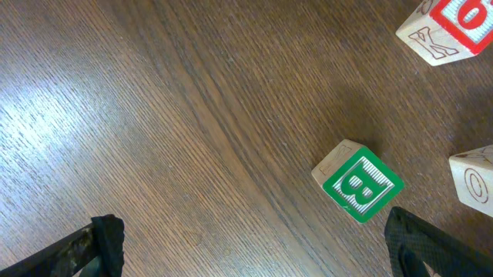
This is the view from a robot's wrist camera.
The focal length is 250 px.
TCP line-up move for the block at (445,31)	9 centimeters to the right; 7 centimeters up
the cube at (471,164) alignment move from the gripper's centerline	12 centimeters to the right; 0 centimeters up
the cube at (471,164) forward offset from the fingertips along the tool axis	4 centimeters
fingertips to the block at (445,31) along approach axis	6 centimeters
